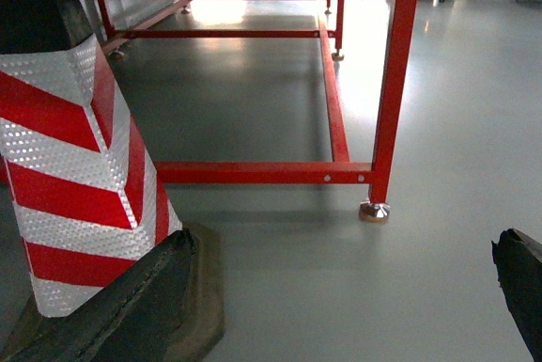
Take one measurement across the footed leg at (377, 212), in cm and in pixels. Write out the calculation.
Real size ≈ 7.7 cm
Opposite edges: (358, 209), (389, 214)
Size in pixels = √((389 - 358)² + (214 - 209)²) = 31 px
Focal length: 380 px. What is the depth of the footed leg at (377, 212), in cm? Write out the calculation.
Depth = focal length · real size / size in pixels = 380 · 7.7 / 31 = 94.4 cm
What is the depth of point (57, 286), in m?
0.580
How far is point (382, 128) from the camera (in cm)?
82.0
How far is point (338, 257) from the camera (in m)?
0.851
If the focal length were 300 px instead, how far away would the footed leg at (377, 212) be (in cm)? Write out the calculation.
Depth = focal length · real size / size in pixels = 300 · 7.7 / 31 = 74.5 cm
